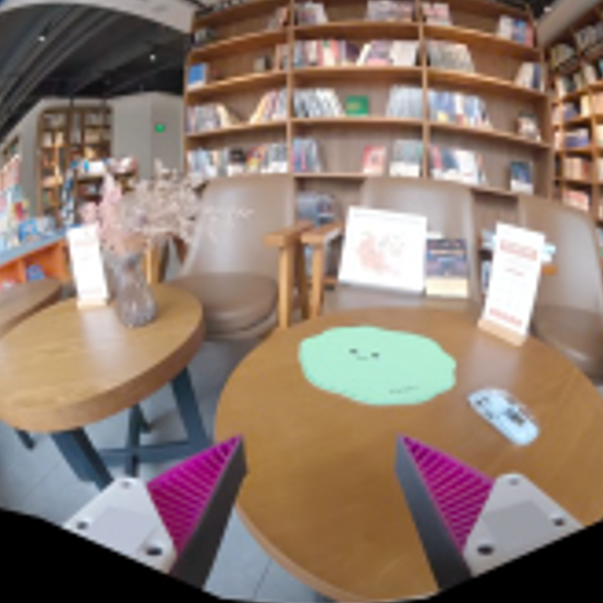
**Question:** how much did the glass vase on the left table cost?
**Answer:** can't tell from the photo

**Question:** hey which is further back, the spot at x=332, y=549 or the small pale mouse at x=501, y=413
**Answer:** small pale mouse at x=501, y=413

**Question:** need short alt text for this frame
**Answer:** Open gripper over a round wooden table, bookshelves behind

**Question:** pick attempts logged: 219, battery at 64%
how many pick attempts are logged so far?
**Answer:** 219 pick attempts are logged.

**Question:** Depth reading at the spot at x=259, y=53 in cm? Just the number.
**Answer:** 189.4

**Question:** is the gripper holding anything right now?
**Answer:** No, the jaws are open and empty.

